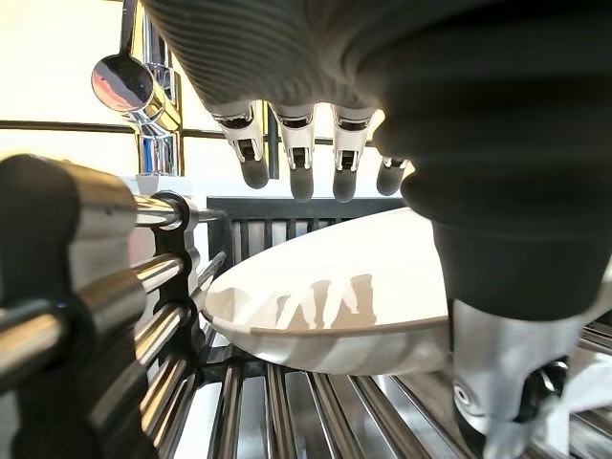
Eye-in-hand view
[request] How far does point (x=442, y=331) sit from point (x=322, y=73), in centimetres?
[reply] Going straight from point (x=322, y=73) to point (x=442, y=331) covers 7.5cm.
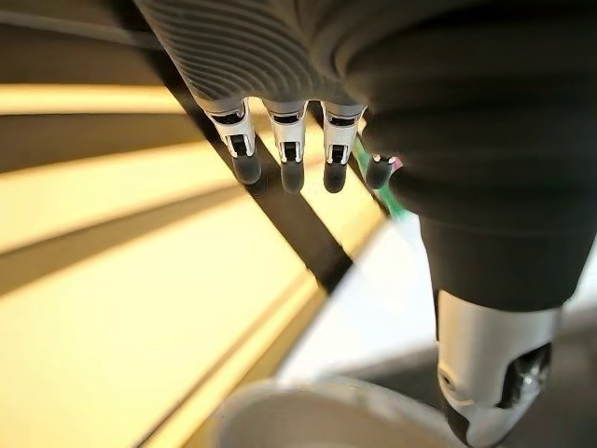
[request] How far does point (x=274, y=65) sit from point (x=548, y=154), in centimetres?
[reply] Going straight from point (x=548, y=154) to point (x=274, y=65) covers 6.3cm.
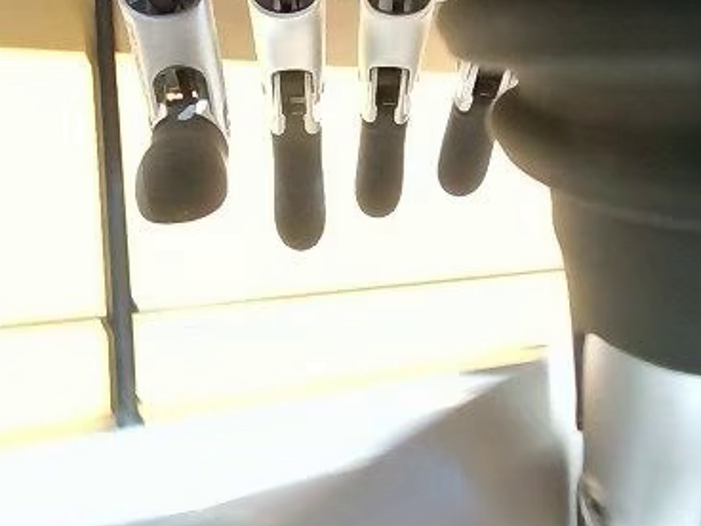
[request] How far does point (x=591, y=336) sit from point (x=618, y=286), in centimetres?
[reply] Going straight from point (x=618, y=286) to point (x=591, y=336) covers 1.0cm.
